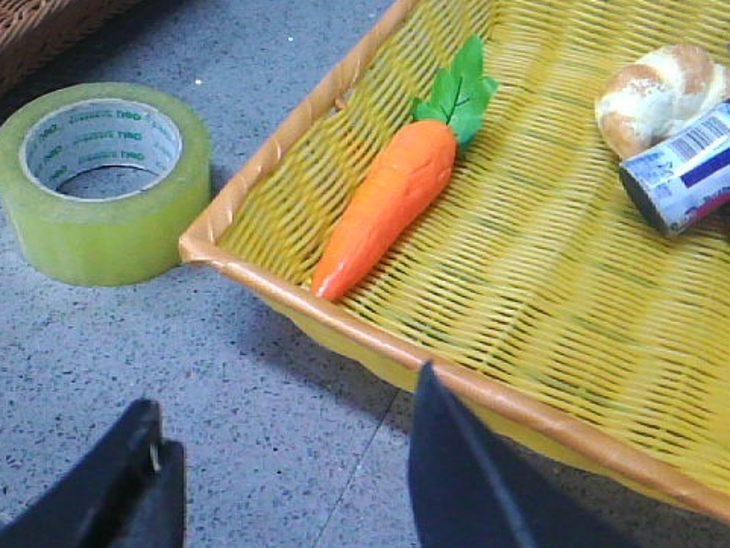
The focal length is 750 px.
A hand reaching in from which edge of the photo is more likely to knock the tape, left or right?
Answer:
left
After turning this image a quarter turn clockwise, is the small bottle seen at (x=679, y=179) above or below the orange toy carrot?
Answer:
below
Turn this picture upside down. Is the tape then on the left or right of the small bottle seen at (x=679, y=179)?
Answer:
right
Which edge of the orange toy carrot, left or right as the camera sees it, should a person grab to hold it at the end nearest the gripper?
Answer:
left
